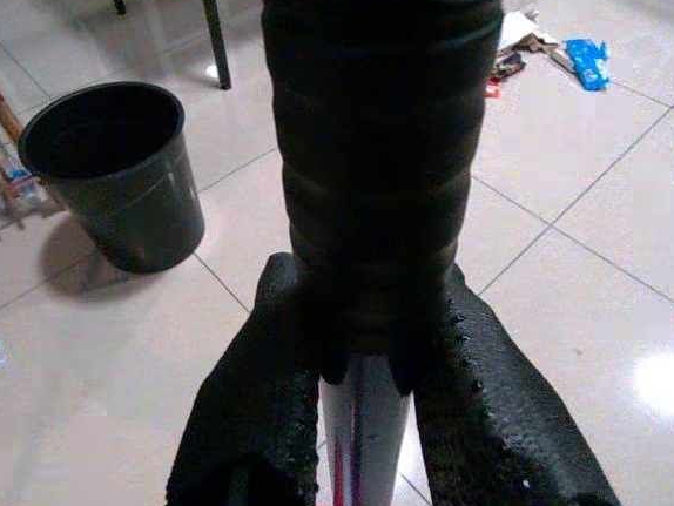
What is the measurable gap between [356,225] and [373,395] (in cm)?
3.7

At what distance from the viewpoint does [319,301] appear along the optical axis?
73 millimetres

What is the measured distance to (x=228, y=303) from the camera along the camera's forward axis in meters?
0.86

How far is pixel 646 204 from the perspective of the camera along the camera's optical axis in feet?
3.26

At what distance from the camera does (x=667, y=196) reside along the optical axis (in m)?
1.01

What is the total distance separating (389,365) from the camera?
0.08 metres

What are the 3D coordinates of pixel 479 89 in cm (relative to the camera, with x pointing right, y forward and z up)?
(1.9, 6.4, 2.2)

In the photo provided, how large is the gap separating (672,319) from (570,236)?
0.22 meters

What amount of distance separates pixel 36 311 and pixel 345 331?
0.96 metres

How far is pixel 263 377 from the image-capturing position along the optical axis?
0.06 metres

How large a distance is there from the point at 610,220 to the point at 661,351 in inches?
11.36

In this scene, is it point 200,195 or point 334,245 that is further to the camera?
point 200,195

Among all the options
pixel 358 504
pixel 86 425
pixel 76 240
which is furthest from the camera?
pixel 76 240

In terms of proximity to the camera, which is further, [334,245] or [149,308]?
[149,308]

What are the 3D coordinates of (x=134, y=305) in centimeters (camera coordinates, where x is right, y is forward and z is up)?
(-37.1, 86.0, -9.6)

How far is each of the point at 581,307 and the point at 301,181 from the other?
91.4 centimetres

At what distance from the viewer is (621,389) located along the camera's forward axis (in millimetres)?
763

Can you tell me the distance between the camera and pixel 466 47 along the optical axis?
0.06 metres

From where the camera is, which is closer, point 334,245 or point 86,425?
point 334,245

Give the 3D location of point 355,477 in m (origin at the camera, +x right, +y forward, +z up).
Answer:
(0.004, 0.114, -0.054)

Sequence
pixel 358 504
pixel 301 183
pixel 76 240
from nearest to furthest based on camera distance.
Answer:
pixel 301 183 → pixel 358 504 → pixel 76 240

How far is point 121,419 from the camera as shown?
73.9cm

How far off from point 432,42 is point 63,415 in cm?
86.1
